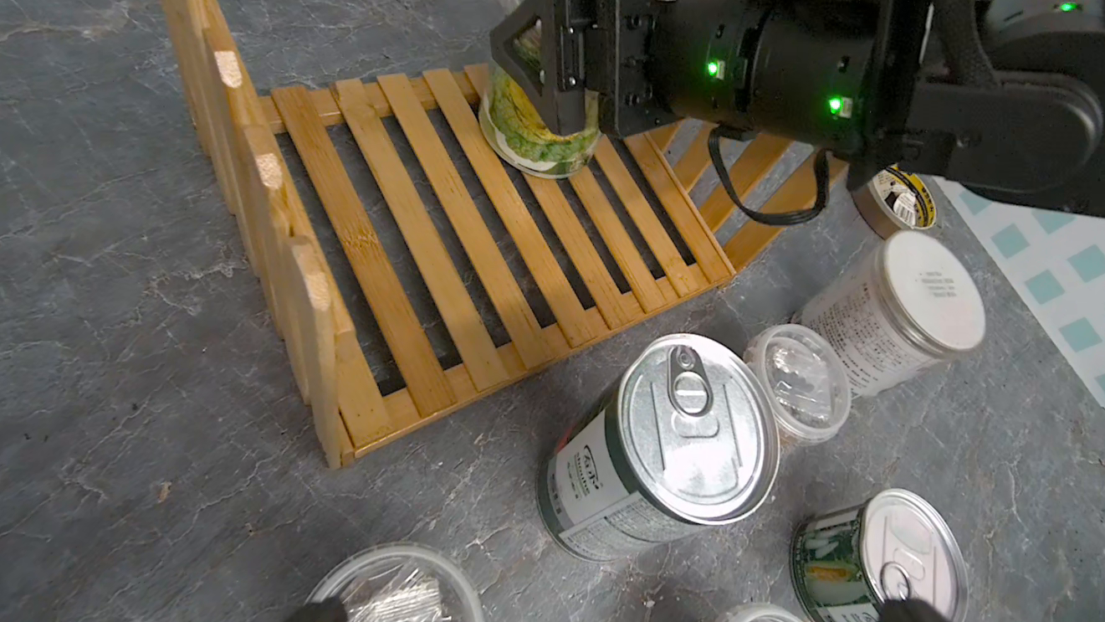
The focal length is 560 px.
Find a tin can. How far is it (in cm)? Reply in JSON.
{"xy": [877, 552], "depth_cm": 31.0}
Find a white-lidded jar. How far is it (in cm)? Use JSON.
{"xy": [899, 316], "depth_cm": 35.0}
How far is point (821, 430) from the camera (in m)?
0.325
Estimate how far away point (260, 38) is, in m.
0.368
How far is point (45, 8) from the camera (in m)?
0.321
